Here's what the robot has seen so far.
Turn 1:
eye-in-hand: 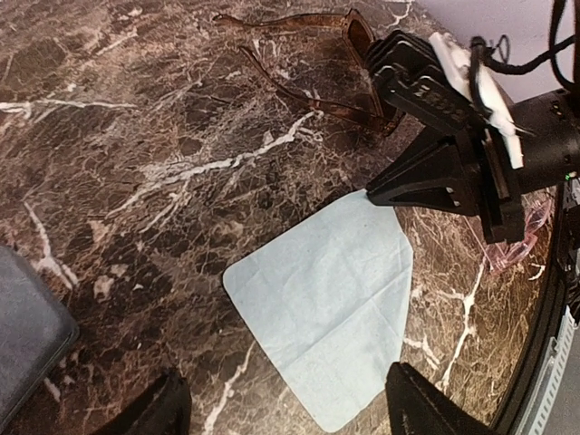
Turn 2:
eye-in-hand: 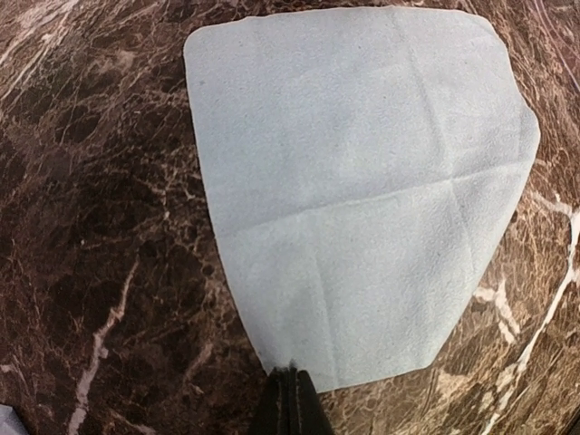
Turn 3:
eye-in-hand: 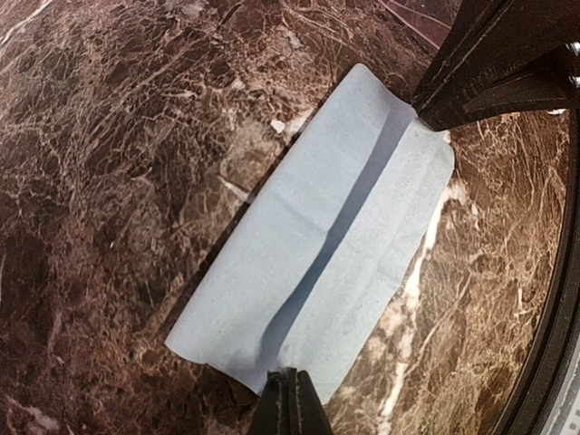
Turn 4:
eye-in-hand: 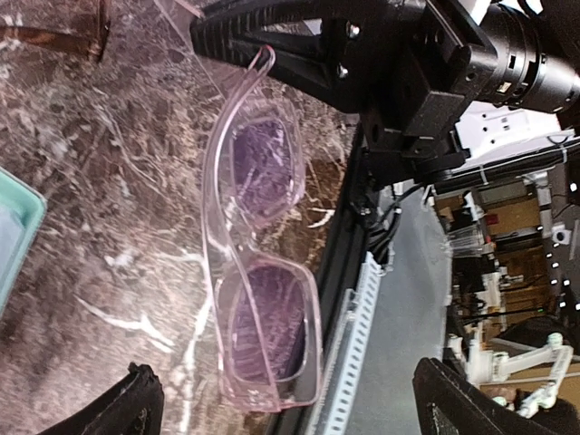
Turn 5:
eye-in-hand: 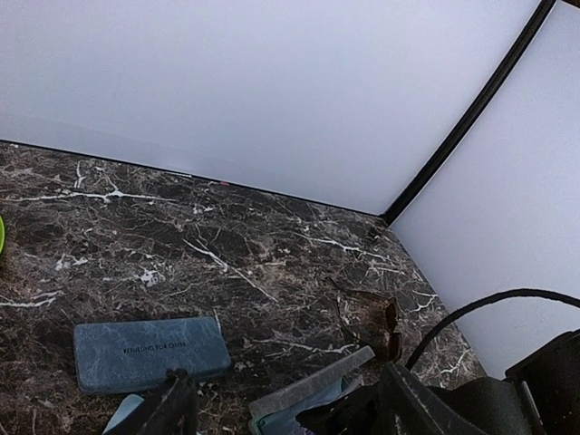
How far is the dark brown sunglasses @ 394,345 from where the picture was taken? The dark brown sunglasses @ 394,345 has a depth from the camera of 47.0 cm.
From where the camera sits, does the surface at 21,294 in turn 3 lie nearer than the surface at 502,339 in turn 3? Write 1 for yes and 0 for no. 1
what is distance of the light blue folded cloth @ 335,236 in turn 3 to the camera The light blue folded cloth @ 335,236 in turn 3 sits 11.4 cm from the camera.
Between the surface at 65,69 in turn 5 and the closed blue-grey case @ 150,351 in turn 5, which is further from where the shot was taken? Seen from the camera, of the closed blue-grey case @ 150,351 in turn 5 and the surface at 65,69 in turn 5 the further one is the surface at 65,69 in turn 5.
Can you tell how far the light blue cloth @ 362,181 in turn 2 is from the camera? In camera coordinates, the light blue cloth @ 362,181 in turn 2 has a depth of 9.8 cm.
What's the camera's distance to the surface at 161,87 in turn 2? The surface at 161,87 in turn 2 is at a depth of 9.4 cm.
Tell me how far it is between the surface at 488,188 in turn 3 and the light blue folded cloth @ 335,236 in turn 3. The direct distance between the surface at 488,188 in turn 3 and the light blue folded cloth @ 335,236 in turn 3 works out to 8.9 cm.
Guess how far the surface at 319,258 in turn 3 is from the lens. The distance between the lens and the surface at 319,258 in turn 3 is 11.2 cm.
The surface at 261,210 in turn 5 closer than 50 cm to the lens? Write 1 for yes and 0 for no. 0
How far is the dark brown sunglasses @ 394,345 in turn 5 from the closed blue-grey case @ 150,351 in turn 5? Measured in 3D, the distance from the dark brown sunglasses @ 394,345 in turn 5 to the closed blue-grey case @ 150,351 in turn 5 is 38.7 cm.
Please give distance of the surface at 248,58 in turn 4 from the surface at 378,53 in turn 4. The vector from the surface at 248,58 in turn 4 to the surface at 378,53 in turn 4 has a length of 5.2 cm.
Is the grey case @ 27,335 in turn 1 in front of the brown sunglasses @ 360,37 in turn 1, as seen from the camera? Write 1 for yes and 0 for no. 1
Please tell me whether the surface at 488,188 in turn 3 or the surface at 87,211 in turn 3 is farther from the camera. Comparing the surface at 488,188 in turn 3 with the surface at 87,211 in turn 3, the object at greater depth is the surface at 488,188 in turn 3.
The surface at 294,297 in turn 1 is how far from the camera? Seen from the camera, the surface at 294,297 in turn 1 lies at a depth of 19.8 cm.
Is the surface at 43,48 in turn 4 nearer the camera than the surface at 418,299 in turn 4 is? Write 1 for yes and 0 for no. 1
